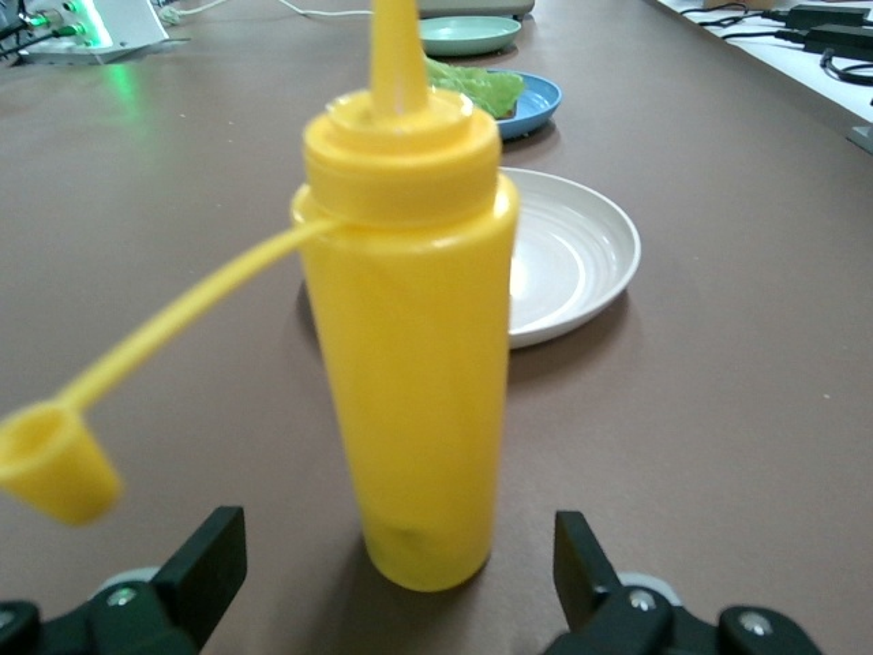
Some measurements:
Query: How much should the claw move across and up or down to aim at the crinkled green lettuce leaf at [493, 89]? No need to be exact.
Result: 65 mm to the right; 248 mm up.
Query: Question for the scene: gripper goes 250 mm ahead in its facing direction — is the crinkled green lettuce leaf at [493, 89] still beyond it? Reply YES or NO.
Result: YES.
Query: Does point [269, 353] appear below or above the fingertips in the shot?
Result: Above.
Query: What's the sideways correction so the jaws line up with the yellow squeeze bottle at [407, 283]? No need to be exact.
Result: 4 mm to the right.
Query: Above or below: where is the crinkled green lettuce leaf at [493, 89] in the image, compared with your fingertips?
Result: Above.
